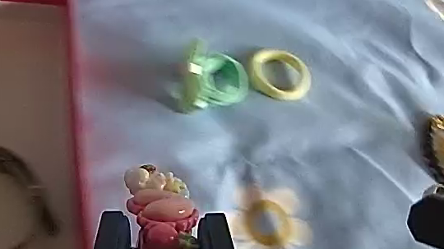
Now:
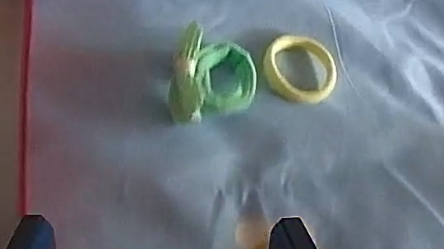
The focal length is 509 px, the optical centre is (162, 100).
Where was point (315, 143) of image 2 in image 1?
[294, 130]
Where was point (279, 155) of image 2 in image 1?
[265, 138]
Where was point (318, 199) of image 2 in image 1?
[299, 171]
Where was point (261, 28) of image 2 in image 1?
[247, 44]
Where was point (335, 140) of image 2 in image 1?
[310, 128]
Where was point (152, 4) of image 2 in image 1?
[160, 27]
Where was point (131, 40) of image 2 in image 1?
[145, 53]
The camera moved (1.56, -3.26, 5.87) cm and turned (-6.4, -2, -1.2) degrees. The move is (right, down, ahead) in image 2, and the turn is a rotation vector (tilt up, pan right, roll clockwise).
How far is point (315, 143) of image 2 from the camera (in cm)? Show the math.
Same point in image 1: (294, 130)
Lens distortion: too large to triangulate
Depth by eye ≈ 22.3 cm
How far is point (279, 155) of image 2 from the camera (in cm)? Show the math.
Same point in image 1: (265, 138)
Lens distortion: small
With the camera's turn undone = (265, 138) rotated by (6.4, 2, 1.2) degrees = (283, 83)
Parallax in y = 83 − 155 = -72 px
Pixels from centre = 83 − 100 = -17 px
Depth = (focal length × move down − pixels from centre × move ahead) ÷ parallax = (509 × (-3.26) − (-17) × 5.87) ÷ (-72) = (-1659.34 − (-99.79)) ÷ (-72) = -1559.55 ÷ (-72) = 21.7 cm
